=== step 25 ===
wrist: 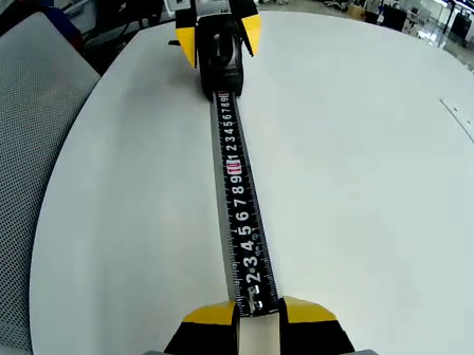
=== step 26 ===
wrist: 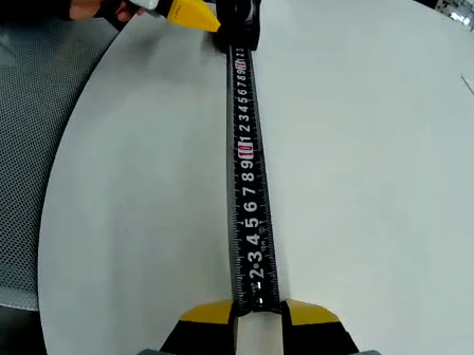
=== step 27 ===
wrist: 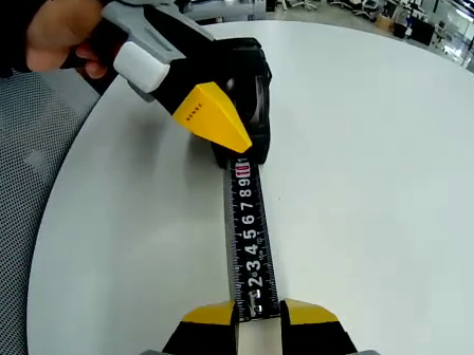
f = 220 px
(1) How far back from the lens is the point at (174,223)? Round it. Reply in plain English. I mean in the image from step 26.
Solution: From the lens, the point at (174,223) is about 15 centimetres away.
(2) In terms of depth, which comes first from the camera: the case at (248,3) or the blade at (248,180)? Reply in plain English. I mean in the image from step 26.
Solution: Of the blade at (248,180) and the case at (248,3), the one nearer the lens is the blade.
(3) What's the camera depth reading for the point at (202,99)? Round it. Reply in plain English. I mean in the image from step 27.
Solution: Measured from the camera, the point at (202,99) is 12 centimetres away.
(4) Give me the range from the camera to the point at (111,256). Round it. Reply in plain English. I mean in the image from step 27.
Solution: The camera sees the point at (111,256) at a depth of 14 centimetres.
